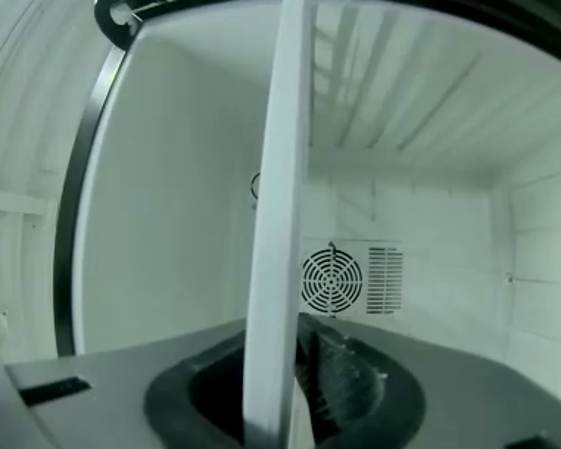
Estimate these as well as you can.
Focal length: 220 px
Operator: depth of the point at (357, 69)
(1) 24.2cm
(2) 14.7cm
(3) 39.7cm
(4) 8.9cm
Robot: 2
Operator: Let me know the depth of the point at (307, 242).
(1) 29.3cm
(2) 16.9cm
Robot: 1
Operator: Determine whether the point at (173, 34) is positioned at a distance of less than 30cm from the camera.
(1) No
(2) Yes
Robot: 2
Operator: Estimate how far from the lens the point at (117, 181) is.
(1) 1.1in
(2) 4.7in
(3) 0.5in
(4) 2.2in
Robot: 2
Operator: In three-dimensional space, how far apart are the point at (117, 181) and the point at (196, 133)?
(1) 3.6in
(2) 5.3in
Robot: 1
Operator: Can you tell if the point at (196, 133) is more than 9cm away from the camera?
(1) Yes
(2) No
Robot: 1
